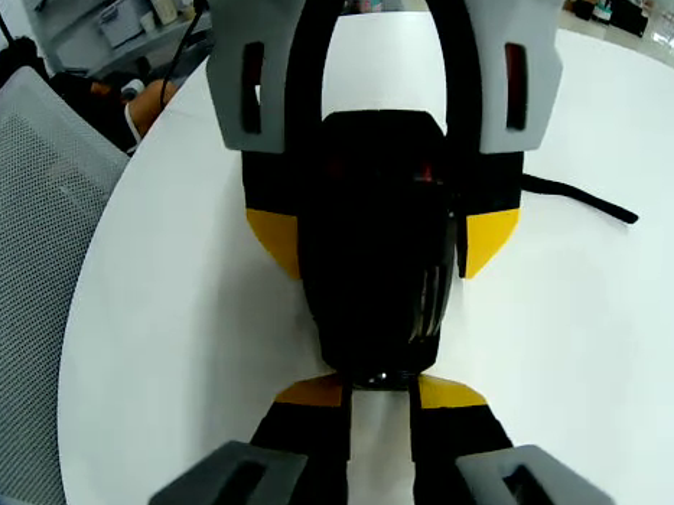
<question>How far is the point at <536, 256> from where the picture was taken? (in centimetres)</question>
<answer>Its depth is about 14.1 cm.</answer>
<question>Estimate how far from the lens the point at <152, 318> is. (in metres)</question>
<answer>Close to 0.166 m.</answer>
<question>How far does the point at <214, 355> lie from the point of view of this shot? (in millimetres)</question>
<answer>I'd estimate 149 mm.</answer>
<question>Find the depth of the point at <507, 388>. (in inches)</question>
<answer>Approximately 4.5 in.</answer>
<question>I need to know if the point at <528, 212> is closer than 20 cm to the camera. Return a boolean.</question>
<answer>True</answer>
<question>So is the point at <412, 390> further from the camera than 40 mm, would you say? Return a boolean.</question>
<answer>True</answer>
